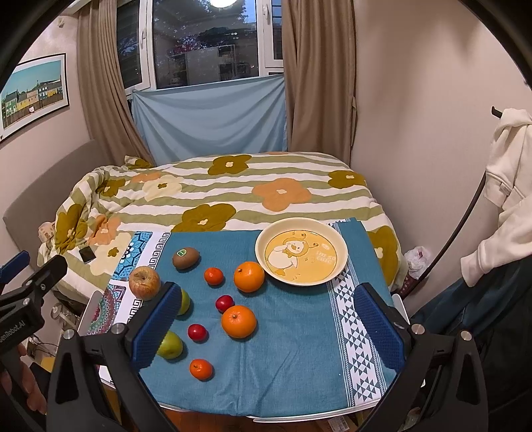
[request] If the camera turned away from the kiwi by mistake, from which edge of the view would the kiwi leave, right or left?
[reply] left
[request] Which way should the kiwi slide to reach the nearer side edge of the photo, right or left?
[reply] left
